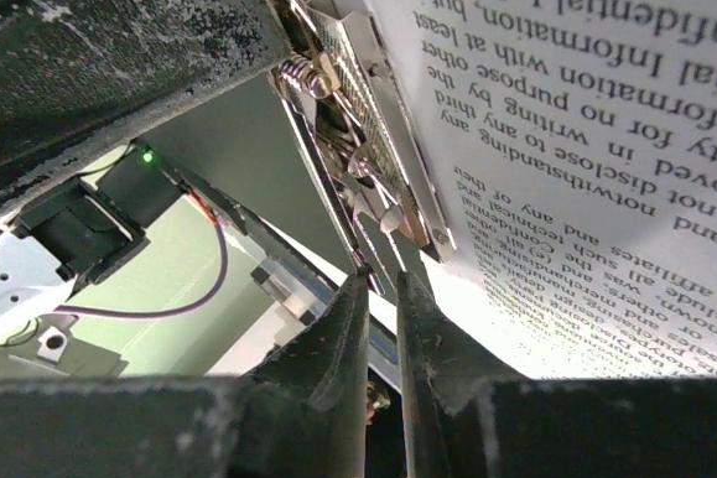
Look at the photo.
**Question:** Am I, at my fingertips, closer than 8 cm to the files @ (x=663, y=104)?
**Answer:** Nope

